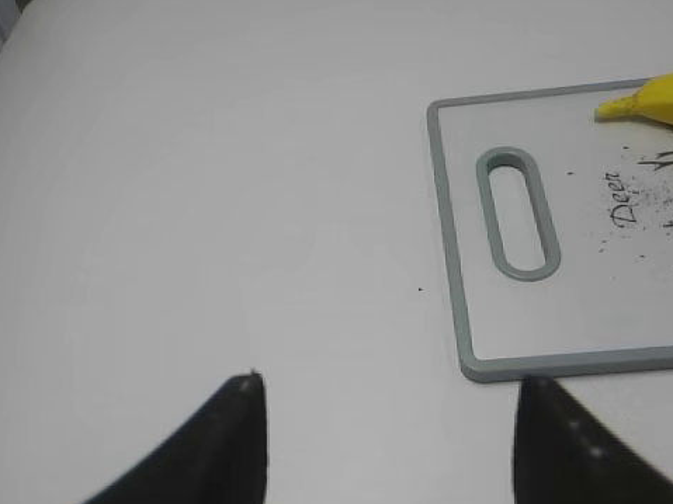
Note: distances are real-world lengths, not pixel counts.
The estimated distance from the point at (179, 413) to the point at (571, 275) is 9.2 inches.
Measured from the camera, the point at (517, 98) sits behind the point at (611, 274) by 4.1 inches.
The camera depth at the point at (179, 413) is 15.0 inches.
